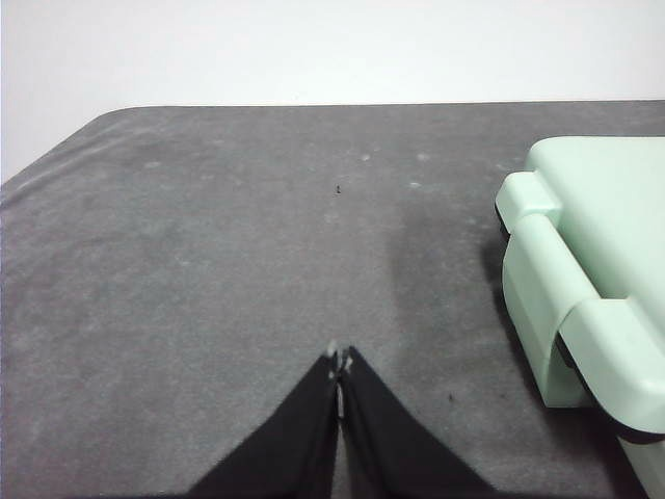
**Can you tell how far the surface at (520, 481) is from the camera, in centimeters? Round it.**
21 centimeters

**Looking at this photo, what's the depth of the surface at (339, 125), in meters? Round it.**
0.62 meters

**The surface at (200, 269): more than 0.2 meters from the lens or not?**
Yes

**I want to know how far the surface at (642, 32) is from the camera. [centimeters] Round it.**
64 centimeters

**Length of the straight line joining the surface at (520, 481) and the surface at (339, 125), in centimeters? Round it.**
49 centimeters

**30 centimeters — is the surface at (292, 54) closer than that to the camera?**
No

